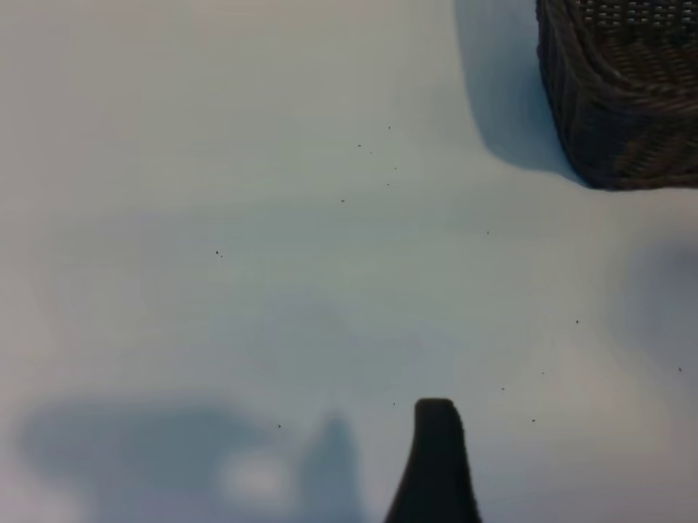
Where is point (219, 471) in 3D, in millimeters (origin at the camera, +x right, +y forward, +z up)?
(-70, 291, -115)

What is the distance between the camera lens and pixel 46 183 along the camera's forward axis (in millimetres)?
372

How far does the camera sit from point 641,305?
353 mm

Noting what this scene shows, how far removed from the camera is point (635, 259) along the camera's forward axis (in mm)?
369

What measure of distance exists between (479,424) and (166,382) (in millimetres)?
174

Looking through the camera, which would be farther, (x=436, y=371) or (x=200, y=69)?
(x=200, y=69)

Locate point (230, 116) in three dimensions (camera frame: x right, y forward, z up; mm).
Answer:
(-91, 411, 96)

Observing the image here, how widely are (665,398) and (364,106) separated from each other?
10.84 inches

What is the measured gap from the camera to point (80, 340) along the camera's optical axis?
32.1 cm

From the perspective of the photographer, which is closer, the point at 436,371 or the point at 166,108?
the point at 436,371

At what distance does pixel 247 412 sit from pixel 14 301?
0.15 metres

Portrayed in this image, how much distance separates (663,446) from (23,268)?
38.1 cm

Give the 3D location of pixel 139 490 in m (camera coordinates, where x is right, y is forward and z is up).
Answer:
(-0.109, 0.284, -0.122)

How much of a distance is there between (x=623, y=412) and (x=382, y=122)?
0.810 ft

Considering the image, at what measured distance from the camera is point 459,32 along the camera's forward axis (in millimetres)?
471

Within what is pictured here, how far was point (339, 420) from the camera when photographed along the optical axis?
1.007 feet

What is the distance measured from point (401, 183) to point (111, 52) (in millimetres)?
247

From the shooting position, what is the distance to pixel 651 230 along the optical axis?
15.04 inches

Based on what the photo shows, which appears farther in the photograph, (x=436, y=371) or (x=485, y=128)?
(x=485, y=128)

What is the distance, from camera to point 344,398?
0.31 meters

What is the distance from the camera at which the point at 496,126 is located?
0.42 meters
